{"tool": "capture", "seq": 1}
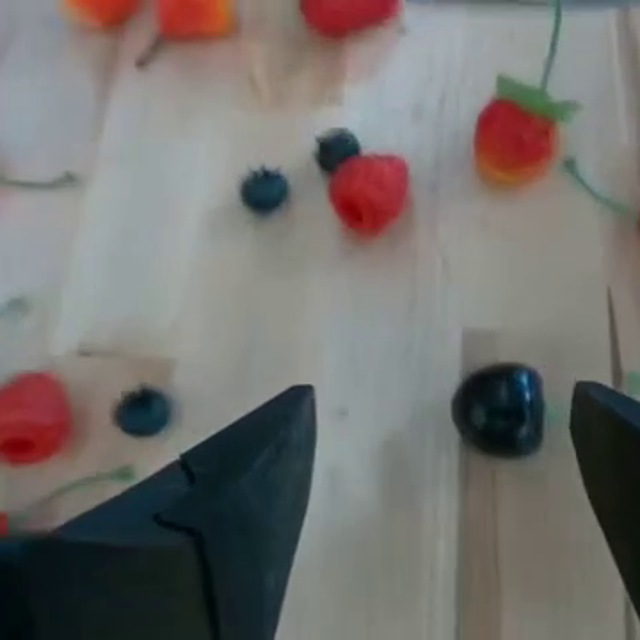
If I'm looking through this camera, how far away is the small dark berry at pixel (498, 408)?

Estimated at 149 millimeters.

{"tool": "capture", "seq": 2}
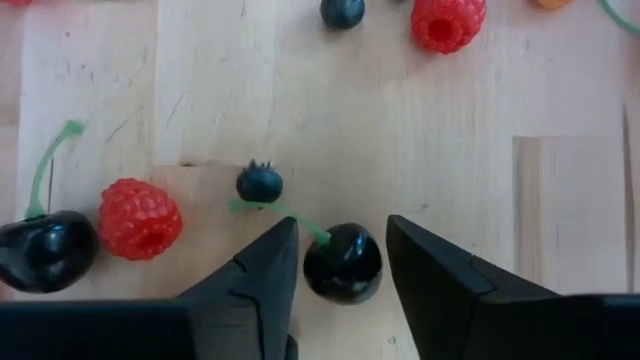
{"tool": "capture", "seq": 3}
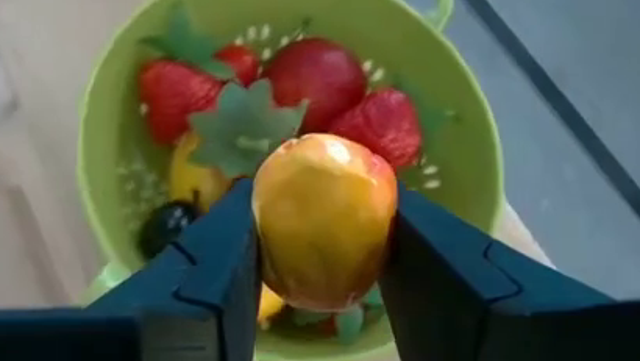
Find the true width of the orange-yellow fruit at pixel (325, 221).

About 24 millimeters, judging by the image.

